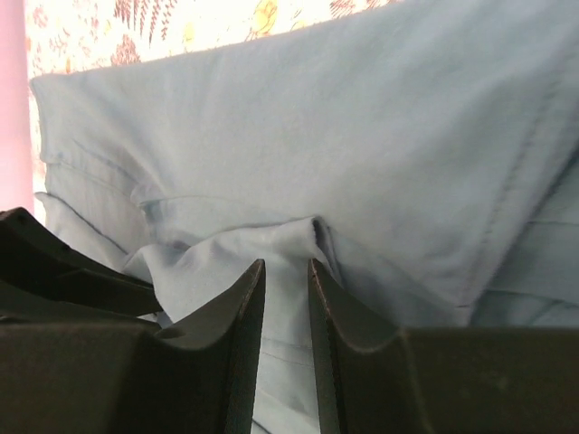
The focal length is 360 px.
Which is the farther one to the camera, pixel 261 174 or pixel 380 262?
pixel 261 174

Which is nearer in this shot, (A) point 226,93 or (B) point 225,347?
(B) point 225,347

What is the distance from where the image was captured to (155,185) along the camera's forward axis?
26.7 cm

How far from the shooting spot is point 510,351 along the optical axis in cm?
3.3

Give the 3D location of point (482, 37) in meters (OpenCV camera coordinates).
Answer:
(0.056, -0.053, 0.102)

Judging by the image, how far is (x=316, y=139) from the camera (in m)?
0.150

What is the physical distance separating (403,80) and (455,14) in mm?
23

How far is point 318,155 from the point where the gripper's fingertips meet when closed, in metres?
0.049

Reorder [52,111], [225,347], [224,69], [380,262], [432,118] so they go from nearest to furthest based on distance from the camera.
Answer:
1. [225,347]
2. [432,118]
3. [380,262]
4. [224,69]
5. [52,111]

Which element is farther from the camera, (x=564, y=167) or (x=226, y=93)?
(x=226, y=93)

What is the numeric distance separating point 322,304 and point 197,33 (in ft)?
0.611

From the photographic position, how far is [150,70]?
25.4 cm

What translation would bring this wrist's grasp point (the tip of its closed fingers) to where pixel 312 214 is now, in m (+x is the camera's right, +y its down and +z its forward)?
(0.011, -0.022, 0.005)

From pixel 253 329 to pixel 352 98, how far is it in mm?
92

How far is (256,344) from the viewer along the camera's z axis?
11.5 centimetres

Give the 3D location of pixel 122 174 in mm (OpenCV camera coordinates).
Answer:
(-149, -41, 315)

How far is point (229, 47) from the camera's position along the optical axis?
187mm

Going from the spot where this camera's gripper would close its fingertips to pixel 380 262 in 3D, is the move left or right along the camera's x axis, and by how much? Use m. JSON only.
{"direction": "right", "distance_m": 0.035}

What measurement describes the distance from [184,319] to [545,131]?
10.4 cm

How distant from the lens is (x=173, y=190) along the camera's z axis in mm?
247

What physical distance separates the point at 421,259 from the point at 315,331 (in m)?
0.043

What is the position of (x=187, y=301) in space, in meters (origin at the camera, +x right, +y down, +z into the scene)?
(-0.058, 0.046, 0.202)

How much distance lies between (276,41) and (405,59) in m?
0.067

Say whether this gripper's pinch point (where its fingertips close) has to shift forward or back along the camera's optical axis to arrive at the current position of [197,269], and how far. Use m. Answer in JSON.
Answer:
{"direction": "forward", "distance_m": 0.051}

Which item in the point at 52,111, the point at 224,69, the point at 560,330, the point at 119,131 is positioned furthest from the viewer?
the point at 52,111

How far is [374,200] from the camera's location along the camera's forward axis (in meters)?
0.130

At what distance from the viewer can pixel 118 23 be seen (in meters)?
0.295
